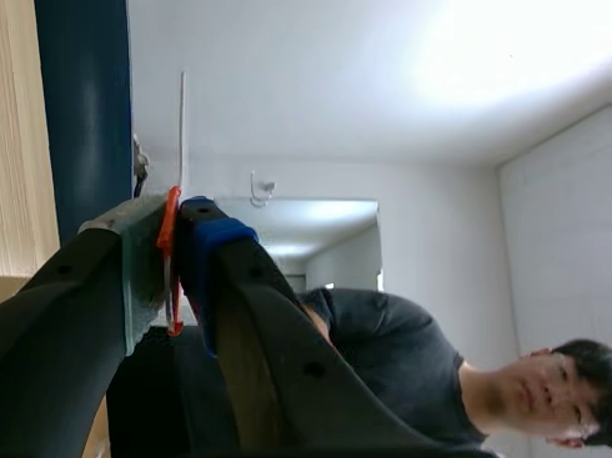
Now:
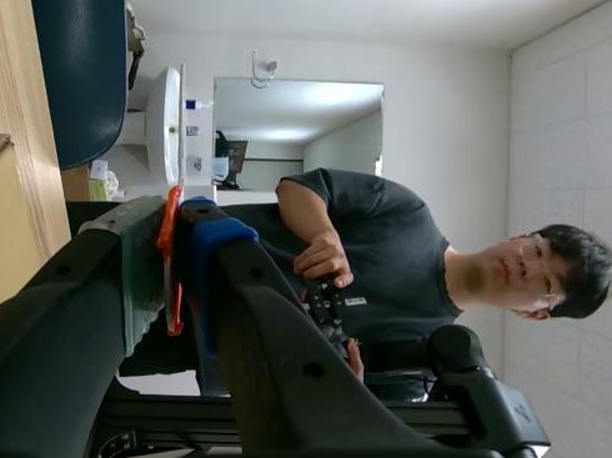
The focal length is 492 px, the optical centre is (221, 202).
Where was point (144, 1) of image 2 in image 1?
[148, 130]
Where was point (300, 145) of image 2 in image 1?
[301, 260]
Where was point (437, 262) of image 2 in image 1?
[452, 382]
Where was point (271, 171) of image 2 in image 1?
hidden
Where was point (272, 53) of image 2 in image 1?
[270, 174]
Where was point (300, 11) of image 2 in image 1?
[294, 136]
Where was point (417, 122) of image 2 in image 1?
[415, 237]
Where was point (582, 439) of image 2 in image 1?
out of view
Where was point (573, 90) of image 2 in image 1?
[562, 202]
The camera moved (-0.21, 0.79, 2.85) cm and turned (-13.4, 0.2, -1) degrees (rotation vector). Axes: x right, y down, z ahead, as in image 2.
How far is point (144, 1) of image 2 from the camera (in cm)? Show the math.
In image 1: (148, 130)
Lens distortion: small
Without the rotation = (148, 130) rotated by (13.4, -0.2, 1) degrees = (144, 4)
Shift in y = 4 - 1 = 3 px, too small to triangulate
Estimated depth: about 221.3 cm
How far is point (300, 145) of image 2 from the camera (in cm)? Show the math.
In image 1: (301, 260)
Lens distortion: small
Without the rotation = (301, 260) rotated by (13.4, -0.2, 1) degrees = (299, 146)
Shift in x = 299 - 300 = -1 px, too small to triangulate
Estimated depth: about 313.0 cm
